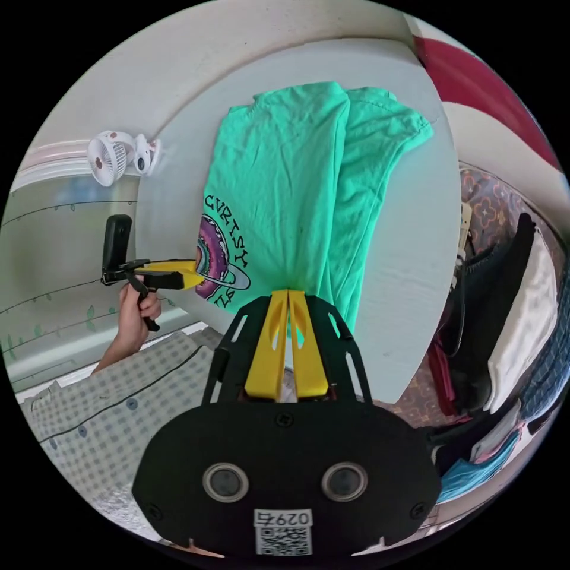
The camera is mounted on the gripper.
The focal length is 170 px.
[request] Is the spot at pixel (303,375) nearer to the camera than the spot at pixel (290,186), or the other way round?
[reply] the spot at pixel (303,375)
[request] Is the spot at pixel (263,373) nearer to the camera than the spot at pixel (183,234), or the other way round?
[reply] the spot at pixel (263,373)
[request] Is the spot at pixel (410,337) nearer to the camera than the spot at pixel (148,184), or the other way round?
[reply] the spot at pixel (410,337)
